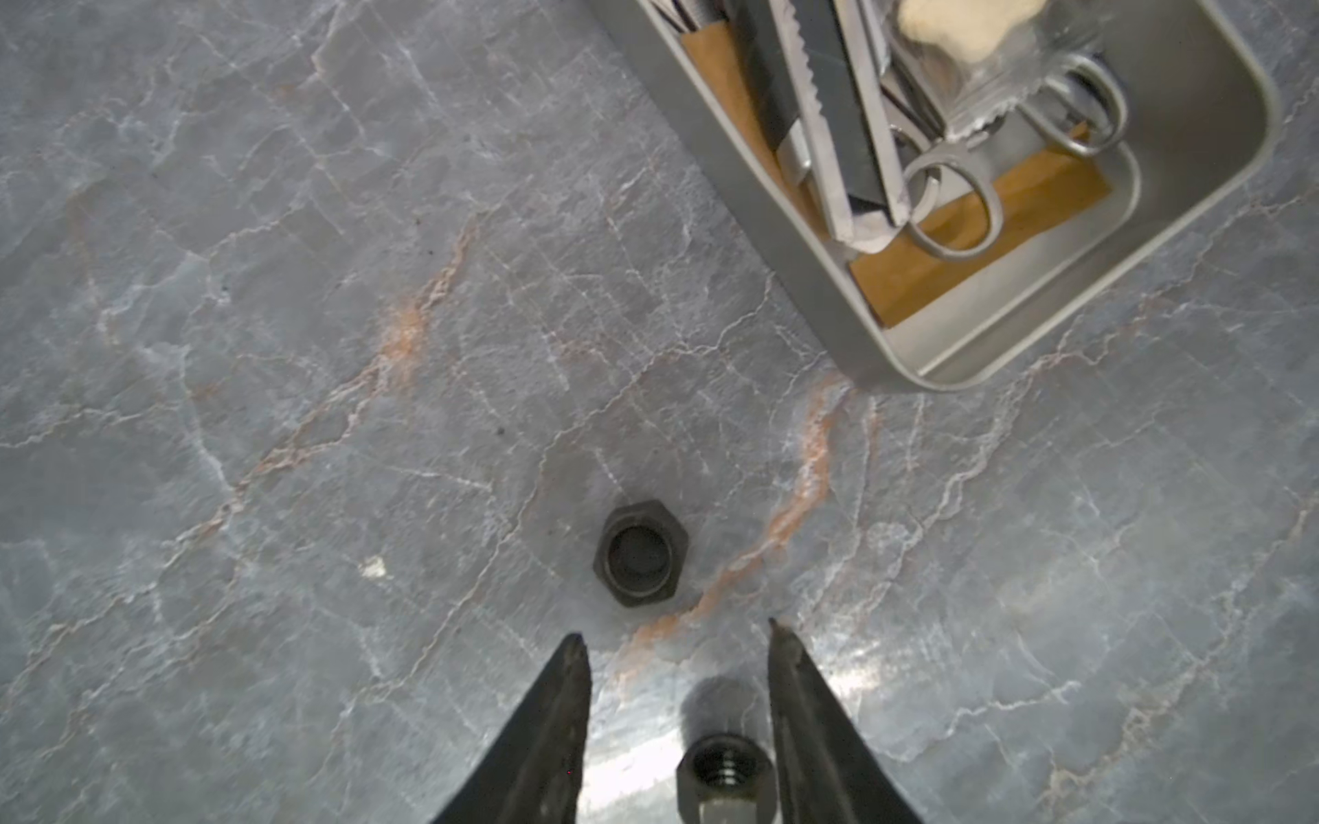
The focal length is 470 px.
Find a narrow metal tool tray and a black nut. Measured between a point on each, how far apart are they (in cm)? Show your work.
Narrow metal tool tray: at (1202, 135), depth ≈ 9.9 cm
Black nut: at (643, 542), depth ≈ 11.5 cm
Difference in the image plane ≈ 14.8 cm
Depth difference = 11.5 − 9.9 = 1.6 cm
Total distance = √(difference in the image plane² + depth difference²) = √(14.8² + 1.6²) = 14.9 cm
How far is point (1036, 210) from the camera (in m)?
0.11
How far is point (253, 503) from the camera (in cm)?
12.6
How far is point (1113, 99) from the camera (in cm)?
10.7
